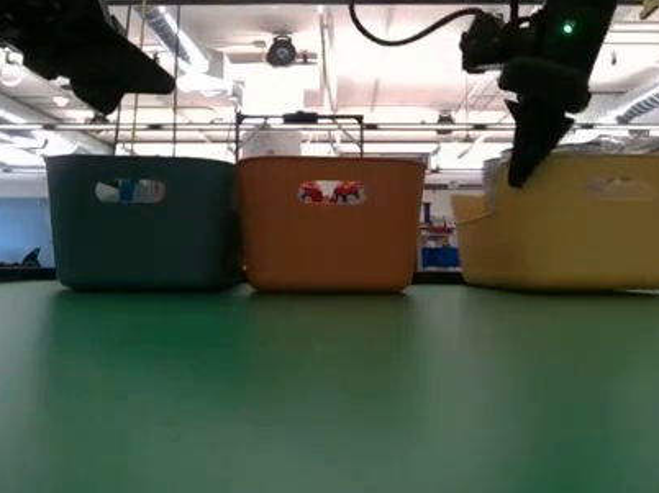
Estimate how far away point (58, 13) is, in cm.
33.9
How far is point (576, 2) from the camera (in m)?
0.420
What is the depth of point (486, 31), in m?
0.436
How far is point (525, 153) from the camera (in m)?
0.463
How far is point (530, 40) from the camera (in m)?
0.437
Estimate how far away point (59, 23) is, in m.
0.337
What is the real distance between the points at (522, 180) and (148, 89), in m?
0.318
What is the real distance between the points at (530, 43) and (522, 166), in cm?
10.4
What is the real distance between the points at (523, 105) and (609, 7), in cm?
9.8
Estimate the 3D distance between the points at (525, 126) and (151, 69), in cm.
30.3
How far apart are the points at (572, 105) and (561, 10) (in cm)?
10.3
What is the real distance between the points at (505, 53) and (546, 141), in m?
0.082
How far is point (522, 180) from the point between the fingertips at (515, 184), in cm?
0.9
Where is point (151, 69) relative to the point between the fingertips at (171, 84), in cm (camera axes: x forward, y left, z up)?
-0.7, 1.1, 0.9
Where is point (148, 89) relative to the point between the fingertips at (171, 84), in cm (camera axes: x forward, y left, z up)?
0.3, 1.7, -0.3
